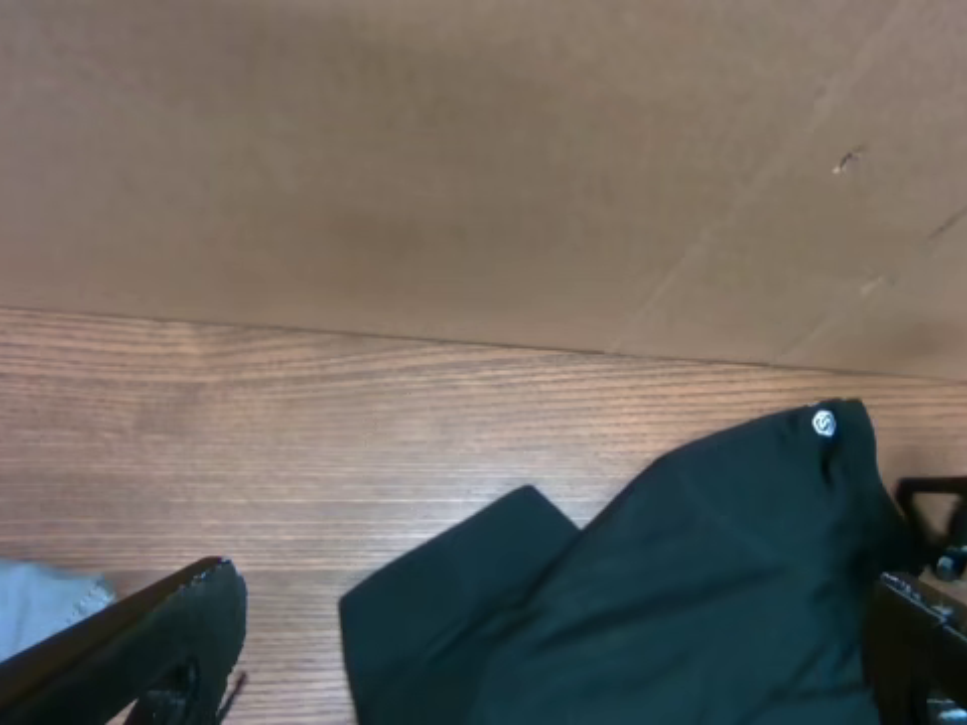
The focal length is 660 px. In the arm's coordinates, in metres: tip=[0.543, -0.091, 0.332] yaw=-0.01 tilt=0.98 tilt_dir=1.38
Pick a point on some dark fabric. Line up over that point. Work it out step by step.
Dark fabric: pixel (669, 615)
Where the gripper would land: (403, 685)
Error right in the picture ≈ 0.171 m
Error up in the picture ≈ 0.047 m
Picture right, in the arm's axes = (cos(yaw), sin(yaw)) = (cos(-0.01), sin(-0.01)) = (1.000, -0.010)
Picture up, in the arm's axes = (-sin(yaw), cos(yaw)) = (0.010, 1.000)
Move = error right · picture right + error up · picture up = 0.171 · (1.000, -0.010) + 0.047 · (0.010, 1.000) = (0.171, 0.045) m
New position = tip + move = (0.543, -0.091) + (0.171, 0.045) = (0.714, -0.046) m
Distance to move = √(0.171² + 0.045²) = 0.177 m
Already lined up (within 0.02 m)? 0.177 ≥ 0.02, so no
